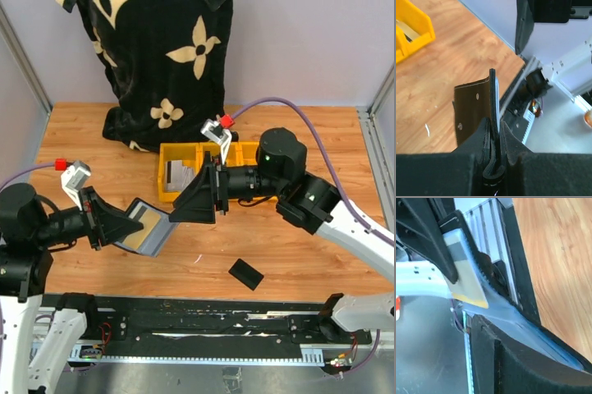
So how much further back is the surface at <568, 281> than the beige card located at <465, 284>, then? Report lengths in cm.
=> 32.7
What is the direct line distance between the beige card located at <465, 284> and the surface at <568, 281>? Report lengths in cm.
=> 36.0
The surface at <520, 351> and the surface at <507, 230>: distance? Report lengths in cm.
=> 63.1
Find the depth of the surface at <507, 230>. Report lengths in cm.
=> 70.3
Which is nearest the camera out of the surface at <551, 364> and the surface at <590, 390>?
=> surface at <590, 390>
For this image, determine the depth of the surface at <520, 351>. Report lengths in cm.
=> 9.8
